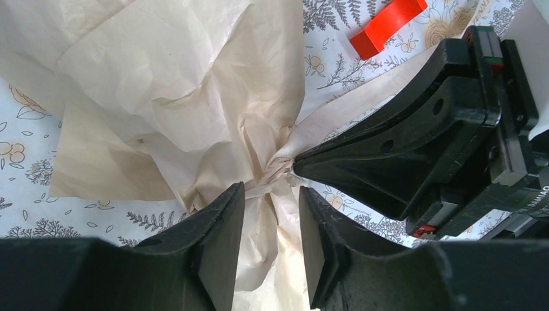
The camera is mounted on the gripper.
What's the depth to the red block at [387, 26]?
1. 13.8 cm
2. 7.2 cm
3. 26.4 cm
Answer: 3.
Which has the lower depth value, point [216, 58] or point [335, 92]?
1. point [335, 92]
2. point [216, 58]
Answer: 2.
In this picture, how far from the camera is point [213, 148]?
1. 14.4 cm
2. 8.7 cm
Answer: 1.
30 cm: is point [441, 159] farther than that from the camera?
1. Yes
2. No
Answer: 2.
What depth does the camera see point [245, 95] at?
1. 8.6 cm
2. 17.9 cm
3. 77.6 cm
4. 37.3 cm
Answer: 2.
